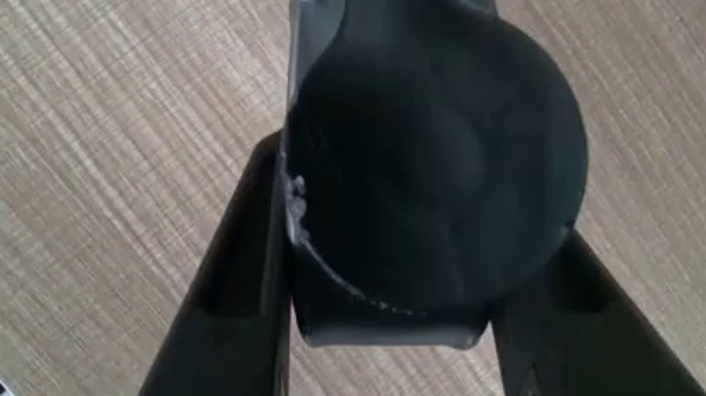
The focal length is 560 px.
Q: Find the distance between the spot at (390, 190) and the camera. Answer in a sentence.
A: From the viewpoint of this photo, the spot at (390, 190) is 0.069 meters away.
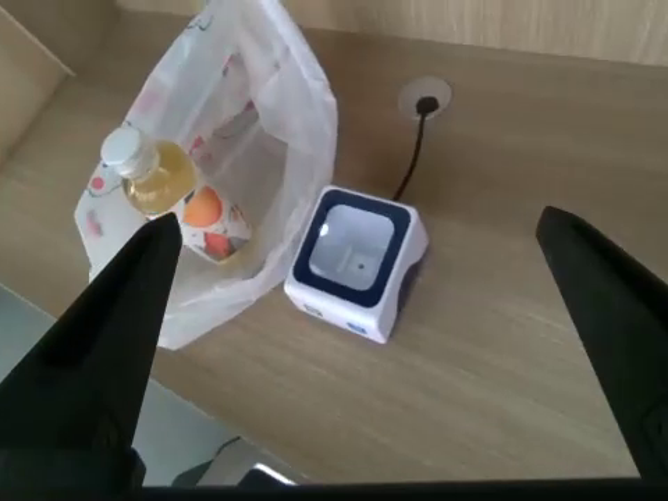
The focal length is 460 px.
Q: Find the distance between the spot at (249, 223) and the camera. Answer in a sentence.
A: From the viewpoint of this photo, the spot at (249, 223) is 0.489 meters away.
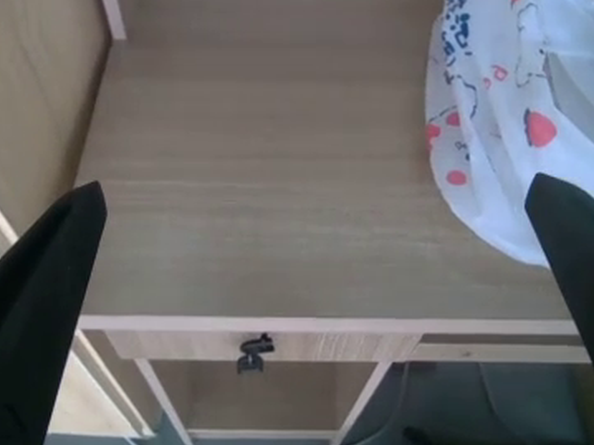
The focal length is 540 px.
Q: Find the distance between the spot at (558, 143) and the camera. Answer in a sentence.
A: From the viewpoint of this photo, the spot at (558, 143) is 0.414 meters away.
